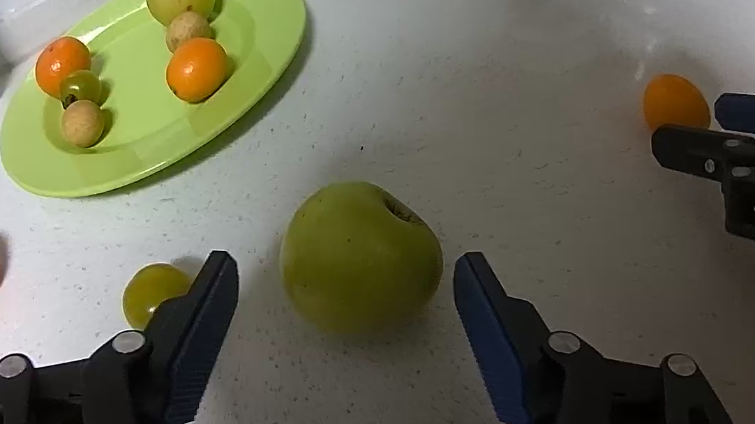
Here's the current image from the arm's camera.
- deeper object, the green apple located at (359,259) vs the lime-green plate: The lime-green plate
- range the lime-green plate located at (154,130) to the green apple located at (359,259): 15.3 centimeters
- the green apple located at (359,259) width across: 4.5 centimeters
